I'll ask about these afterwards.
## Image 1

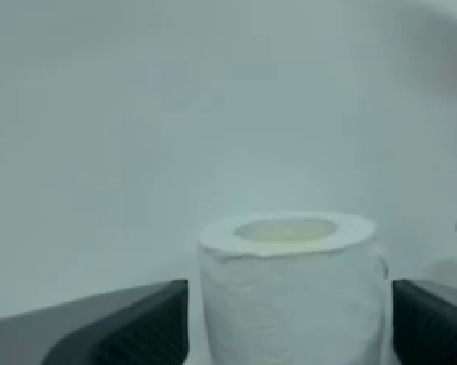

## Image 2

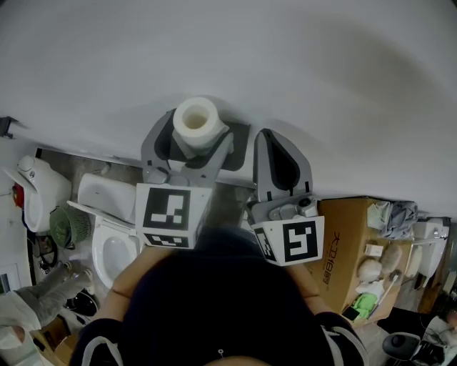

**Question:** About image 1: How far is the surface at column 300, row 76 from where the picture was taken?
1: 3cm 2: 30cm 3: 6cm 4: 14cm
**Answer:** 4

